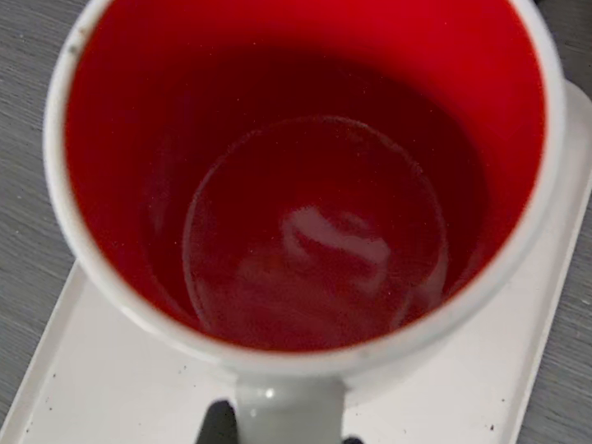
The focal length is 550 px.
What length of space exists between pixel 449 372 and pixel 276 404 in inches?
9.80

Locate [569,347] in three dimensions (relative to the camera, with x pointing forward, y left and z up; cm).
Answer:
(29.9, -14.5, -6.1)

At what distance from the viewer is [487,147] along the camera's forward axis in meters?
0.113

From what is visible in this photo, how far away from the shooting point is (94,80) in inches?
3.89

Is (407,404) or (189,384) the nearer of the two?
(407,404)

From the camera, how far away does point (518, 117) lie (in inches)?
3.82

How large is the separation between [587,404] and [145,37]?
0.287 m

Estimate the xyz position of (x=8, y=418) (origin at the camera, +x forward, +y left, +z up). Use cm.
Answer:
(35.6, 17.3, -10.8)

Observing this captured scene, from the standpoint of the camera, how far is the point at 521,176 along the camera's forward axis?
0.093 metres

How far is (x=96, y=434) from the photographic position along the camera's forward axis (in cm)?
35.2

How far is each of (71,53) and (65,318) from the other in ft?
0.991

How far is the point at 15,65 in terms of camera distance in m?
0.405

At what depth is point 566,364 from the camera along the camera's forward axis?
0.979 feet

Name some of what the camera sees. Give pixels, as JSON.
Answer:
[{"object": "mug", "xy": [303, 127]}]

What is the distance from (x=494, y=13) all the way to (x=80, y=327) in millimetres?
332

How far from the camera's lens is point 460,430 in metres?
0.305
